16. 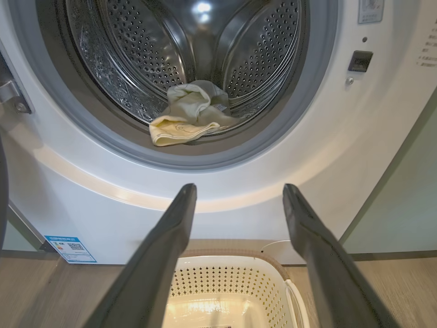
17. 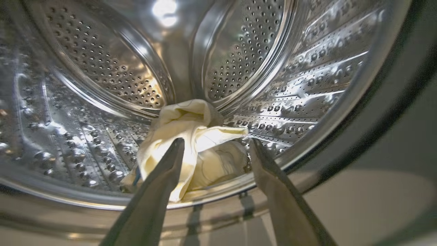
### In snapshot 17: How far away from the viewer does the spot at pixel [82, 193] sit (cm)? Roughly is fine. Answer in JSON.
{"estimate_cm": 16}

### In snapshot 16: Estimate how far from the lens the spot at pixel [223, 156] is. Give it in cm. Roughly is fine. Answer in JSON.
{"estimate_cm": 33}

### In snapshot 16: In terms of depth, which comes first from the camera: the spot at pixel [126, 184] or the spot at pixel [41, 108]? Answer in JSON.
{"estimate": "spot at pixel [41, 108]"}

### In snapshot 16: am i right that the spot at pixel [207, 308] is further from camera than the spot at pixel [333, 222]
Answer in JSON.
{"estimate": true}

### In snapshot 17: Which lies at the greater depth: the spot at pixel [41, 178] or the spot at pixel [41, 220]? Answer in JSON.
{"estimate": "spot at pixel [41, 178]"}

